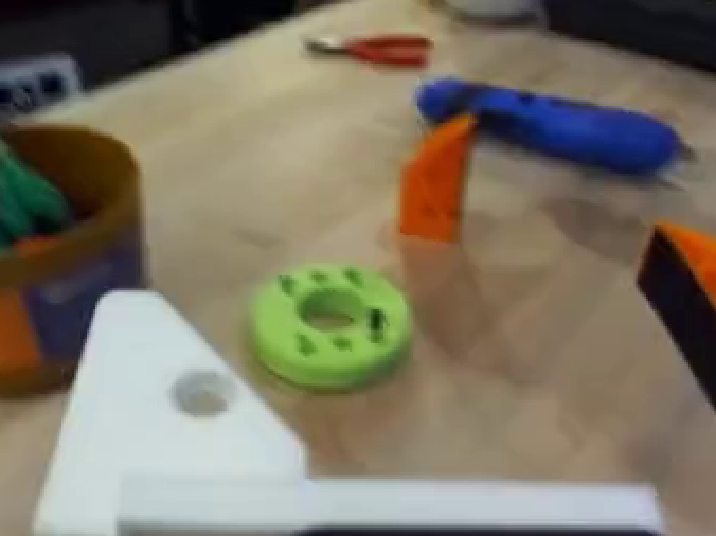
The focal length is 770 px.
From this vantage point, how far off is the blue screwdriver?
=> 56.9 cm.
Is the blue screwdriver's width under 8.8 cm?
=> Yes.
How far does the blue screwdriver extend at its longest?
=> 20.6 cm.
